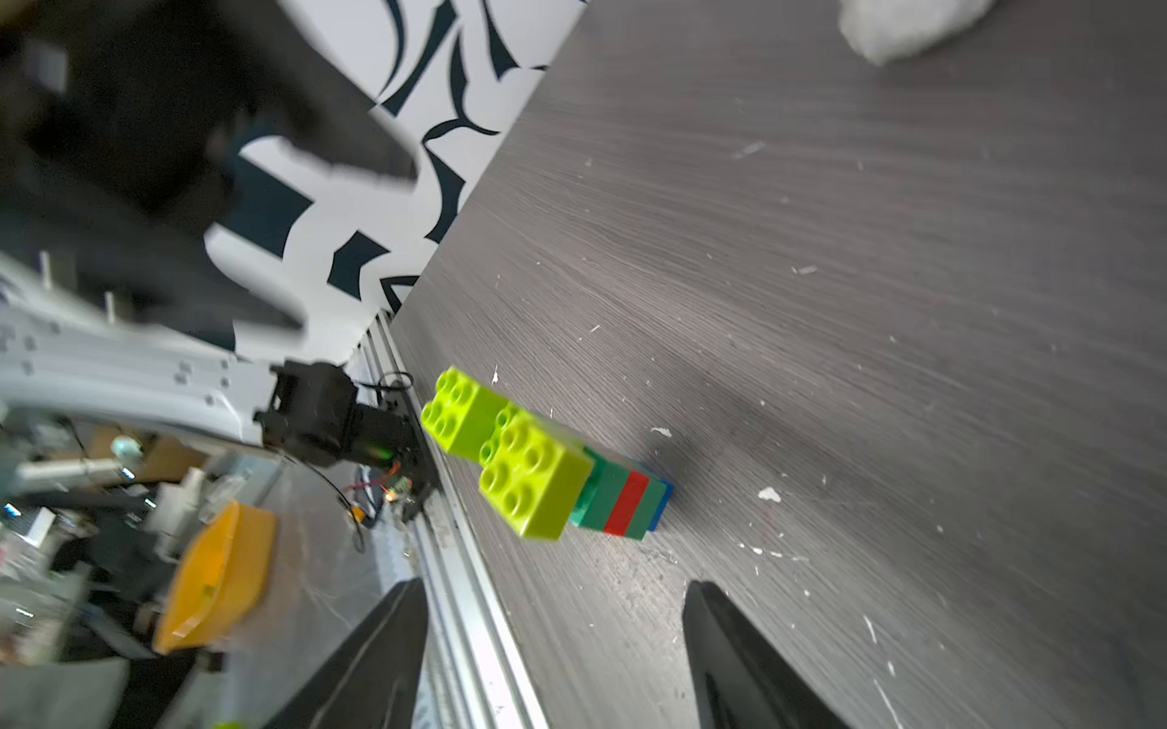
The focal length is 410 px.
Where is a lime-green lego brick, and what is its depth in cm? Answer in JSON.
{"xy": [459, 414], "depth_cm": 19.4}
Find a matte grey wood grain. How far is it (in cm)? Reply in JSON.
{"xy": [933, 383], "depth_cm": 19.4}
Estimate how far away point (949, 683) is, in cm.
16.0
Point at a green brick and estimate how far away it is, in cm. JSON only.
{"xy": [609, 474], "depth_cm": 18.8}
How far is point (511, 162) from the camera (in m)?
0.62
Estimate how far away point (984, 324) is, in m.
0.19
